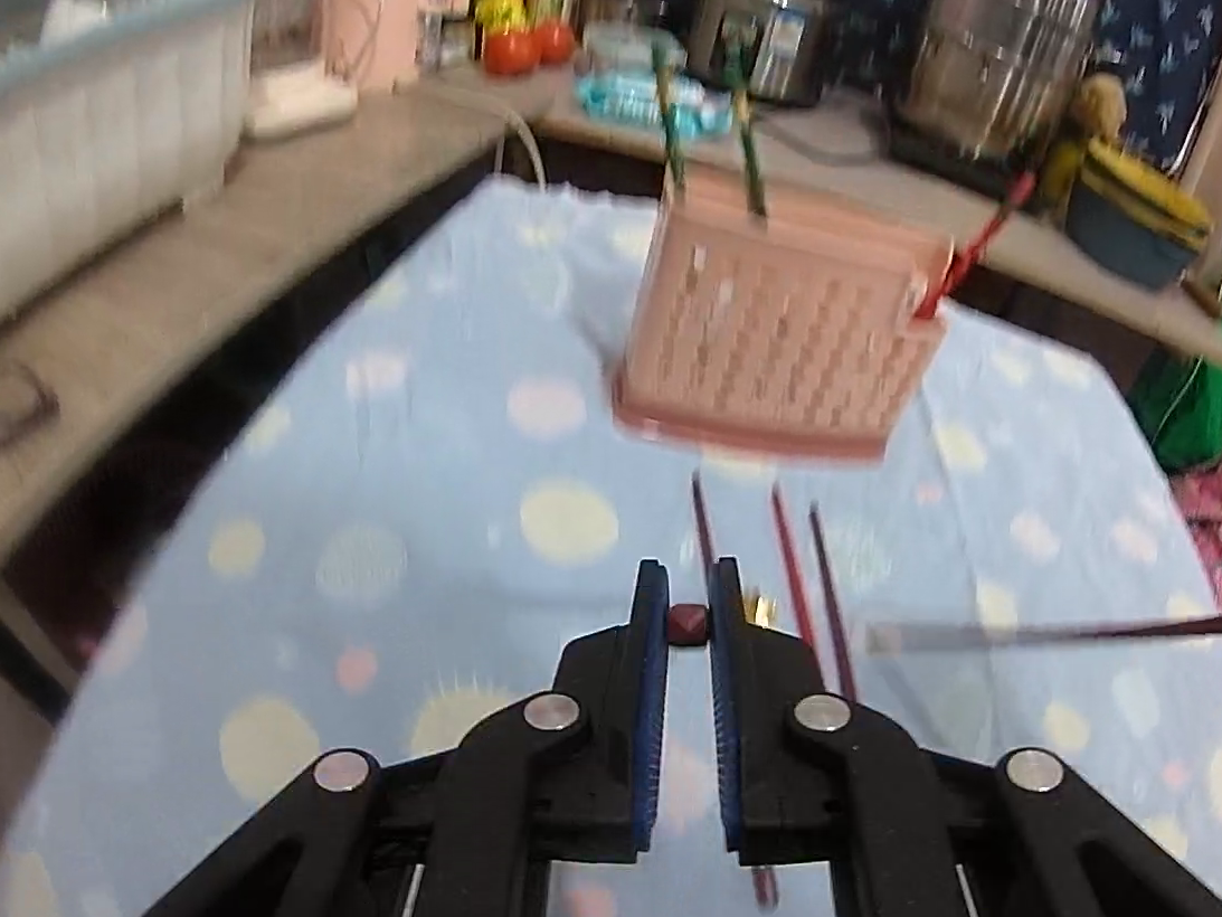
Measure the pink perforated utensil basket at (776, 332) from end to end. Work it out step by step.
Real size ≈ 16.3 cm
Edge pixels: (755, 450), (822, 195)
Apparent size = √((822 − 755)² + (450 − 195)²) = 264 px
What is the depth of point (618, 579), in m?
0.336
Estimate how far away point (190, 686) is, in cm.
22.7
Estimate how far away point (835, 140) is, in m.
0.978
